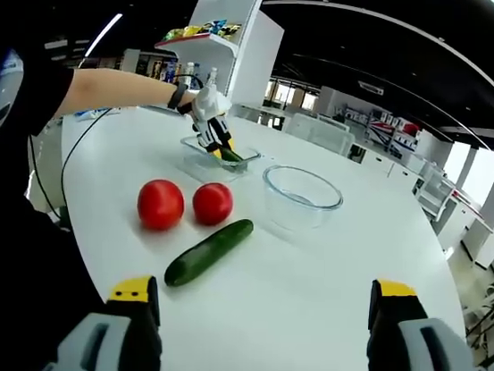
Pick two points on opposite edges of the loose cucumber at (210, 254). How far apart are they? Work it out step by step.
Actual span ≈ 3.1 cm
Opposite edges: (200, 242), (216, 262)
Apparent span = √((216 − 200)² + (262 − 242)²) = 26 px
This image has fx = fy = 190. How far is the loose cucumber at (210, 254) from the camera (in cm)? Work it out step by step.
Distance = focal length × actual span ÷ apparent span = 190 × 3.1 ÷ 26 = 22.7 cm
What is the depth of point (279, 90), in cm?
598.0
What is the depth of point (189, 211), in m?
0.31
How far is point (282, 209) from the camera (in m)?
0.34
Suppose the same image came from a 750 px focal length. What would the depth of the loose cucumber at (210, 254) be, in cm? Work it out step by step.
Distance = focal length × actual span ÷ apparent span = 750 × 3.1 ÷ 26 = 89.4 cm
